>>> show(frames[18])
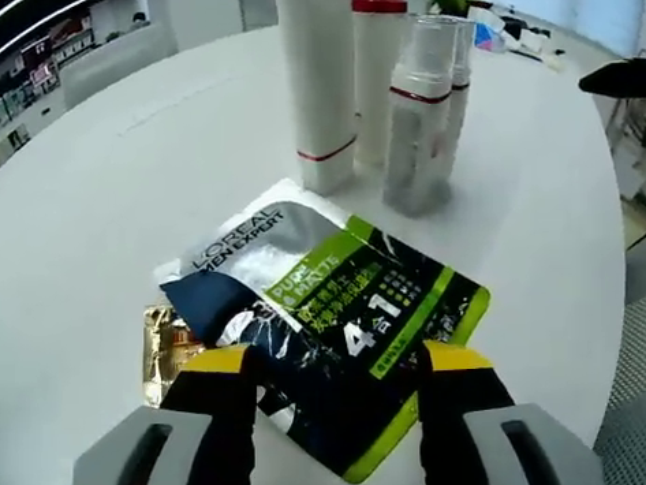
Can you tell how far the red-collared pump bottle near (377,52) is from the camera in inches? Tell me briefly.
Its depth is about 6.0 inches.
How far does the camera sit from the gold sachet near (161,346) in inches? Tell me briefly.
About 5.2 inches from the camera.
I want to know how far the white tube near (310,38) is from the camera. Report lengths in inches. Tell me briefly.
The white tube near (310,38) sits about 4.6 inches away.
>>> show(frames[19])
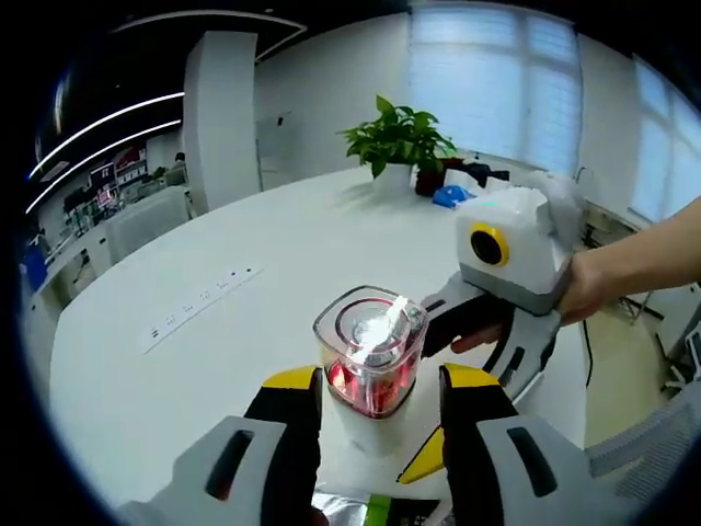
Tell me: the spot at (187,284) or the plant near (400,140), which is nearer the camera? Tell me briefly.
The spot at (187,284) is closest.
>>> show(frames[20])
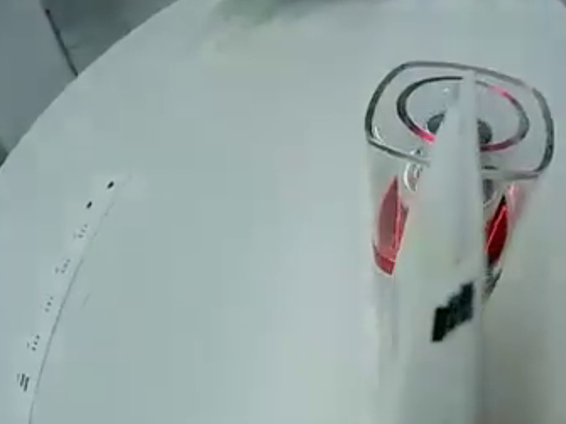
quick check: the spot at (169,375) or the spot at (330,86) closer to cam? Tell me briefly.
The nearer one is the spot at (169,375).
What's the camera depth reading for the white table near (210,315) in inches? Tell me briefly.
That's 9.4 inches.
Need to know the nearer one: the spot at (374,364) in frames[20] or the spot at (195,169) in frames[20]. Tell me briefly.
I'd say the spot at (374,364) in frames[20].
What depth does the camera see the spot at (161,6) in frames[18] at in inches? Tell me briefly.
I'd say 61.5 inches.
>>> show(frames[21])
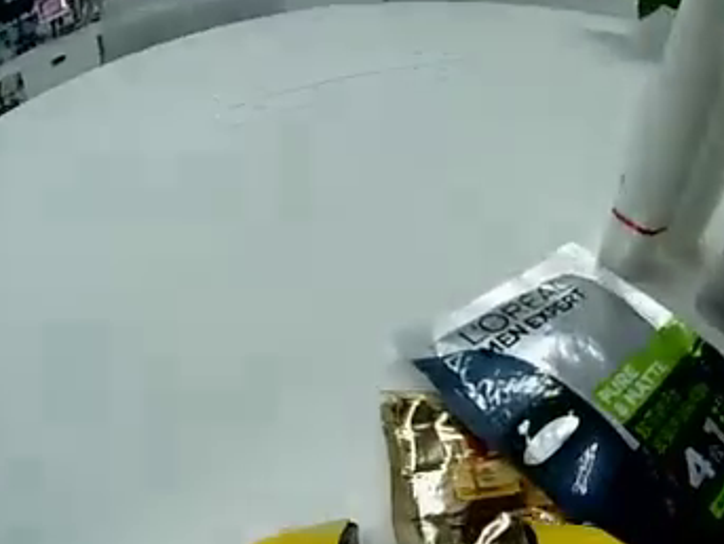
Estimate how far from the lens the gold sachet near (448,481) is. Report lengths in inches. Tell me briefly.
Around 5.0 inches.
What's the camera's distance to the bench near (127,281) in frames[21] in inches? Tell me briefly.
Looks like 8.3 inches.
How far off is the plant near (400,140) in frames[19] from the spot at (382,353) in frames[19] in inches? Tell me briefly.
28.5 inches or so.
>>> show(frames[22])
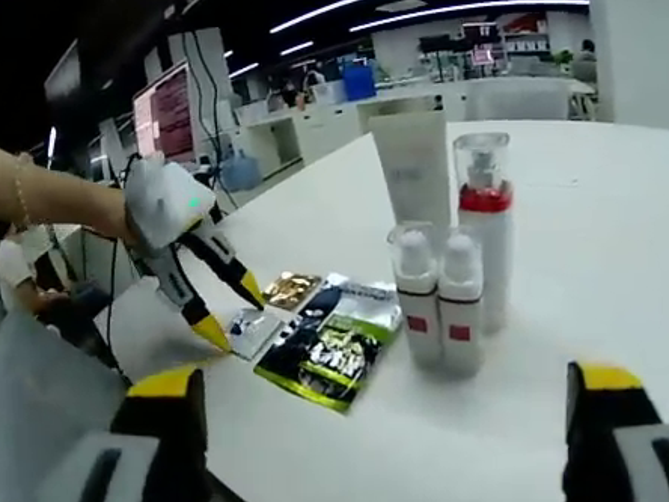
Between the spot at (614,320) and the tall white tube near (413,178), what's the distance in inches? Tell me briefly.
Just about 8.9 inches.
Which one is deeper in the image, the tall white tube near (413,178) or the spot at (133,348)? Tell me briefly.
The spot at (133,348), I'd say.
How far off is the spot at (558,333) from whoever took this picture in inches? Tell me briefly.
Depth: 8.5 inches.
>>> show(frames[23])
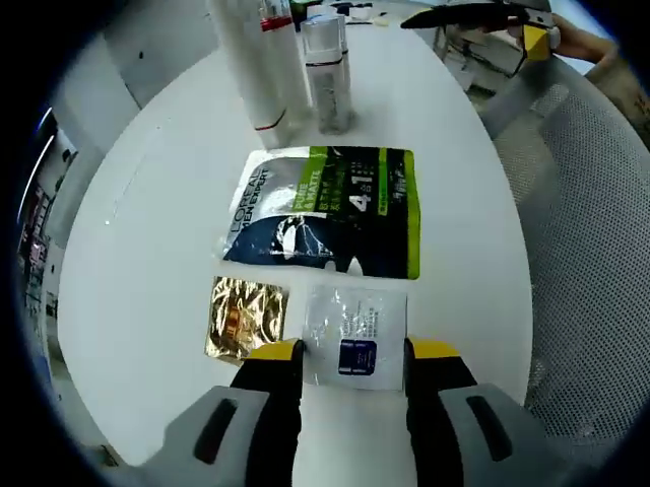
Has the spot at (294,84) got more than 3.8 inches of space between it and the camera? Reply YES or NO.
YES
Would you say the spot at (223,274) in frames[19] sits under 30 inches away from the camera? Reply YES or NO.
YES
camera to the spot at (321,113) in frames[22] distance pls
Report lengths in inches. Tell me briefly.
108.1 inches from the camera.
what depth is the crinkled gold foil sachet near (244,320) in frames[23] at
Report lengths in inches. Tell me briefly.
Roughly 5.3 inches from the viewpoint.
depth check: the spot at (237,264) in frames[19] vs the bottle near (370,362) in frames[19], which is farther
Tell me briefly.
The spot at (237,264) in frames[19] is further.
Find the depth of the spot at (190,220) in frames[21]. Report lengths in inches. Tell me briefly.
9.8 inches, roughly.
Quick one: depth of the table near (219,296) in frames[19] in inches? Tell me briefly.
Its depth is about 13.1 inches.
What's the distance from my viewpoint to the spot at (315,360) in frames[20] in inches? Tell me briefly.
The depth is 7.9 inches.
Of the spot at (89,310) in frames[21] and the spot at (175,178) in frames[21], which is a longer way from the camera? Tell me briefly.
The spot at (175,178) in frames[21] is the more distant one.
